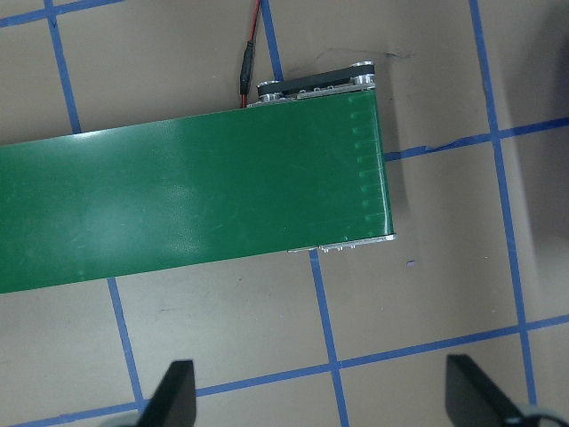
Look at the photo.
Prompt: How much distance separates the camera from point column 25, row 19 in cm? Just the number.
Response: 46.7

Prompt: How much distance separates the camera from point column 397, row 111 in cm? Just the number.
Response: 48.5

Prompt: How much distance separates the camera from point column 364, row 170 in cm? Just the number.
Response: 42.4

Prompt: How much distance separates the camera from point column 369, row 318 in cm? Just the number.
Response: 50.7

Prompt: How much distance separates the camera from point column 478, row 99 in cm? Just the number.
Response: 48.6

